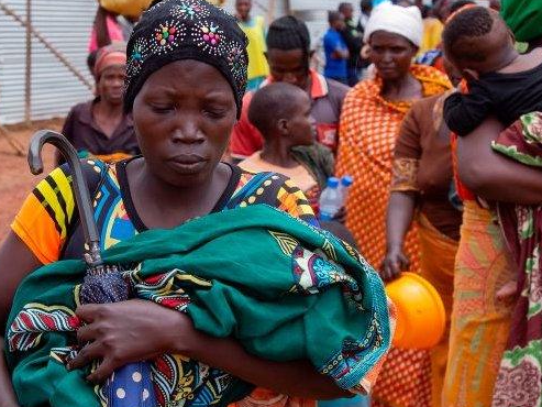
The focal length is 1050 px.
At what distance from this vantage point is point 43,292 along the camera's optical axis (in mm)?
1865

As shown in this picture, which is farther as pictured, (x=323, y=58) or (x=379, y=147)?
(x=323, y=58)

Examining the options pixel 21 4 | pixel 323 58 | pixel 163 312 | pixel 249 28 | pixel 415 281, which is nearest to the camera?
pixel 163 312

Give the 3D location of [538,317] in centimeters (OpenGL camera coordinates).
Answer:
(81, -35, -316)

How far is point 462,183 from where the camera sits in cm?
338

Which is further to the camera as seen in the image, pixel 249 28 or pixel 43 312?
pixel 249 28

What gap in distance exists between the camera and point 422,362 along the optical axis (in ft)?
16.9

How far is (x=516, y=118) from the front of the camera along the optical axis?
3.23 metres

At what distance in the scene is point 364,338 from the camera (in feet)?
6.21

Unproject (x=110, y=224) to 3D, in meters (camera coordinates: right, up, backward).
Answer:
(-0.30, -0.04, -2.00)

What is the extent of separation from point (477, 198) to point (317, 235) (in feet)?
5.36

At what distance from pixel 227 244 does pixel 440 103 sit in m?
2.87

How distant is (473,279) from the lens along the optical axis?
339 centimetres

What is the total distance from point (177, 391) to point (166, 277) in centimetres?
20

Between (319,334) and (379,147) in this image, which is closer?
(319,334)

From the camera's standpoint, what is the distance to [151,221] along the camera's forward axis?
2021 millimetres

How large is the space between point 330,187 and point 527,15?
146cm

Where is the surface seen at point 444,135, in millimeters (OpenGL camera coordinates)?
(745, 290, -4496)

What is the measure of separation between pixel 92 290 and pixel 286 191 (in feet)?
1.55

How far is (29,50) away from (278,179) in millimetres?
12242

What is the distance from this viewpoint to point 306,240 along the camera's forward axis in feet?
6.11

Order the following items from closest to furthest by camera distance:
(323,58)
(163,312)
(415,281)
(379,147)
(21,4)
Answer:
(163,312), (415,281), (379,147), (21,4), (323,58)

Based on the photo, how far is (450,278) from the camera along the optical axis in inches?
187
